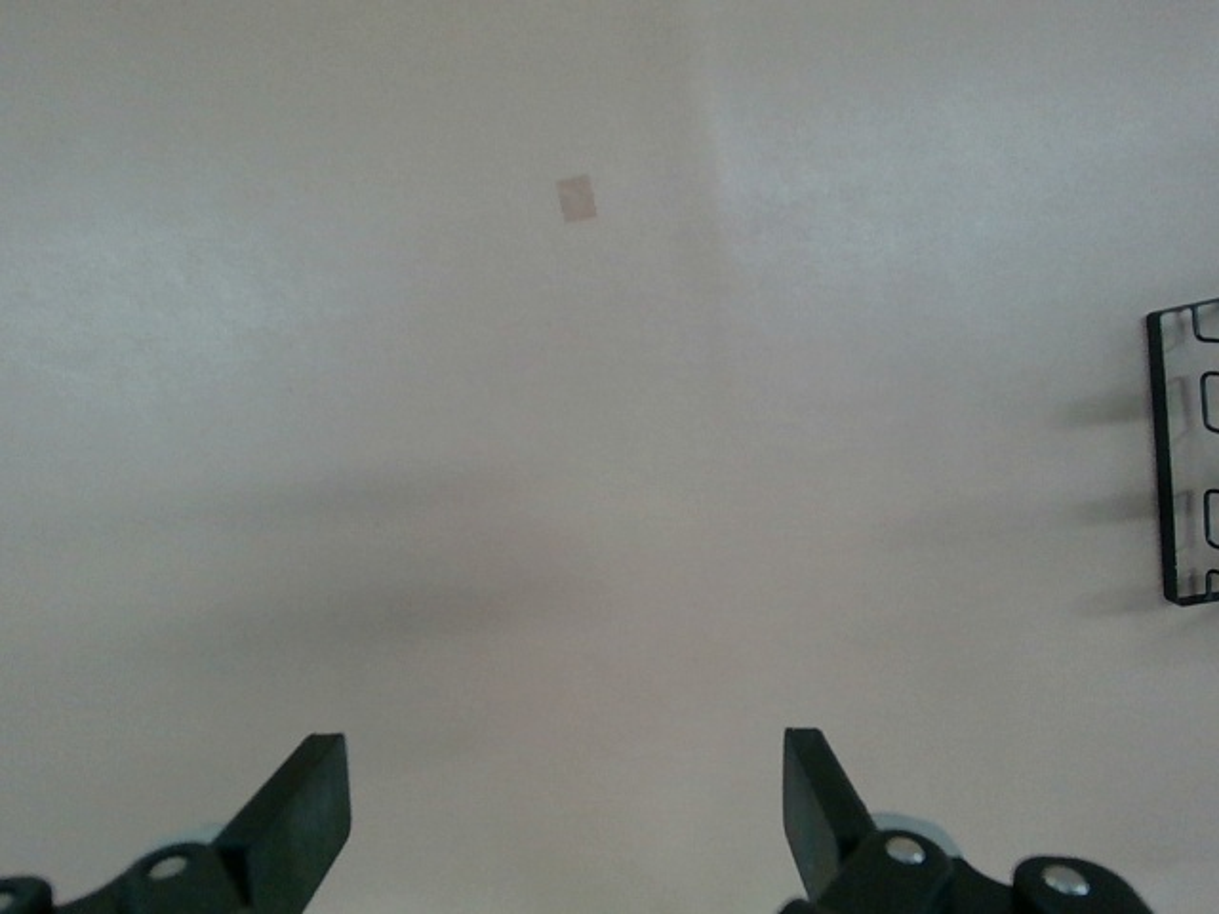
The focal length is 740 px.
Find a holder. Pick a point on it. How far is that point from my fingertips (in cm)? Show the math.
Where the fingertips would meet: pixel (569, 744), depth ~ 16.4 cm
Holder: pixel (1183, 457), depth ~ 54.8 cm
Forward = object depth - fingertip depth = 54.8 - 16.4 = 38.4 cm
Right of the fingertips ~ 43.6 cm
Down from the fingertips ~ -6.8 cm
Distance = sqrt(forward**2 + right**2 + down**2) = sqrt(38.4**2 + 43.6**2 + (-6.8)**2) = 58.5 cm
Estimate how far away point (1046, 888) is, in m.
0.093
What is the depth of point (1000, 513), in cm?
55.8
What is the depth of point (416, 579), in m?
0.572
